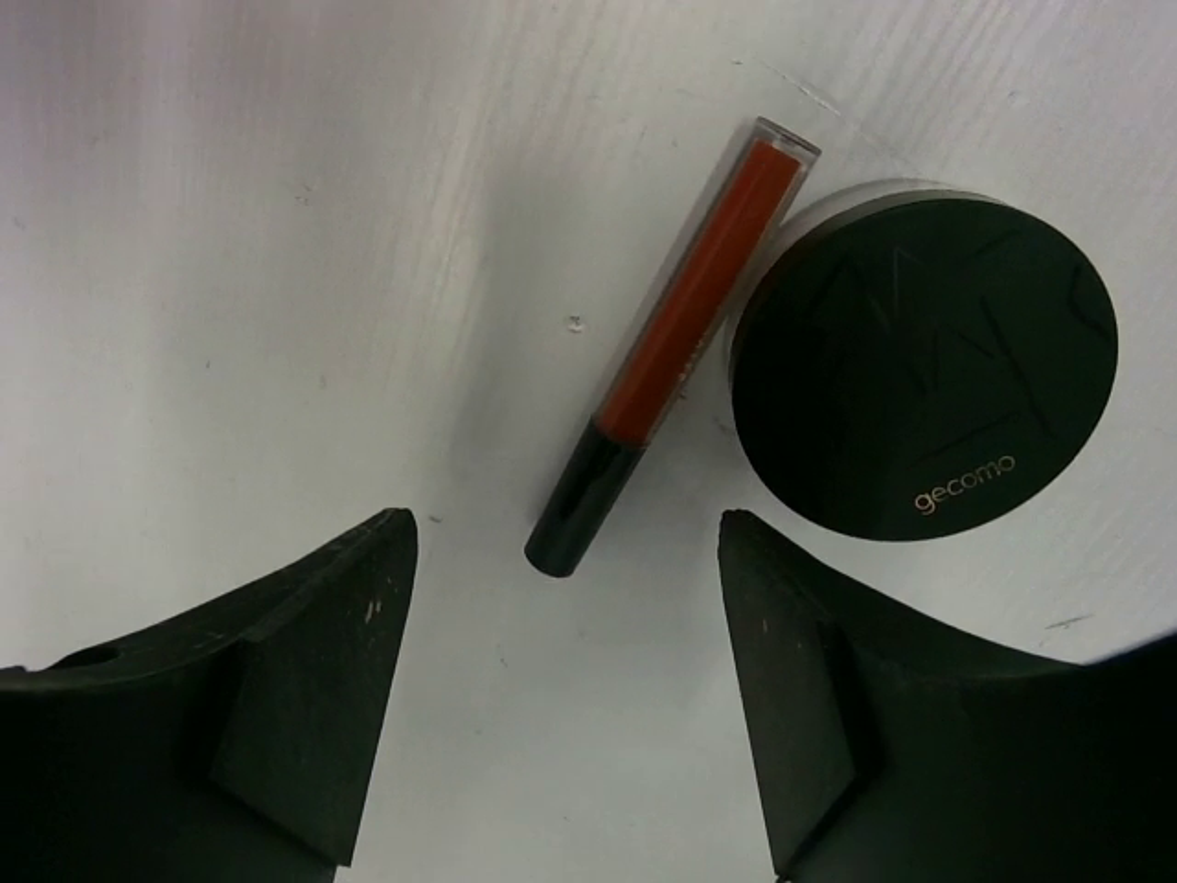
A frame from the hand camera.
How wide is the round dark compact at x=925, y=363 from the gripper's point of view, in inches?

2.4

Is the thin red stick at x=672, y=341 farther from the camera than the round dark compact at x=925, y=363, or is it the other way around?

thin red stick

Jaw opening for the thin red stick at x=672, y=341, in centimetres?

1.2

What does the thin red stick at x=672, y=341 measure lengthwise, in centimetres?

10.5

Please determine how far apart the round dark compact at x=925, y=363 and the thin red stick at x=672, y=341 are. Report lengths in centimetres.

4.5

